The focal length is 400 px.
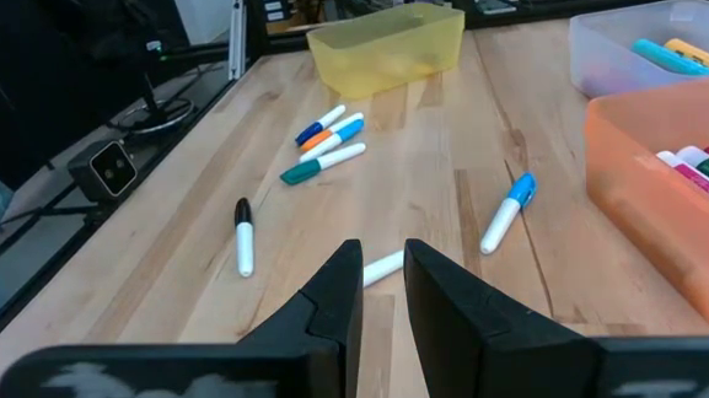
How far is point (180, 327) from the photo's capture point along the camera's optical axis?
0.254 metres

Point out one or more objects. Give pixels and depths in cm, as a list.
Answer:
- orange tray (672,208): 20.8 cm
- white marker (382,267): 26.1 cm

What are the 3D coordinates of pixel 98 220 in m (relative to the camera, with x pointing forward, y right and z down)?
(0.366, -0.236, 0.020)

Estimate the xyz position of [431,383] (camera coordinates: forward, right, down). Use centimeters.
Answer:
(8.6, 1.7, 3.9)

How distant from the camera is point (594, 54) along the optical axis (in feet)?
1.252

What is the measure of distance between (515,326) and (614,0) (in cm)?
75.0

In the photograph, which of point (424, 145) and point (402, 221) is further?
point (424, 145)

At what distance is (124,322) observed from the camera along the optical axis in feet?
0.866

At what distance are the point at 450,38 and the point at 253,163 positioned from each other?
29.5 cm

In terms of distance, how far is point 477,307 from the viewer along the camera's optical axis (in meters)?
0.069

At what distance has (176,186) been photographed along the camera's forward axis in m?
0.398

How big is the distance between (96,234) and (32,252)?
1.868 m

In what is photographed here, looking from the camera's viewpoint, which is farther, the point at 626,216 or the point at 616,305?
the point at 626,216

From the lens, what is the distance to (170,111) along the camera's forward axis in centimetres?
260.1

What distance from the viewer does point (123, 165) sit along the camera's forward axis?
0.390 m

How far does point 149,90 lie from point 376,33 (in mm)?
2540

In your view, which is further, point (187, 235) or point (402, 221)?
point (187, 235)

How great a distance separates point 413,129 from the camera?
1.371 ft
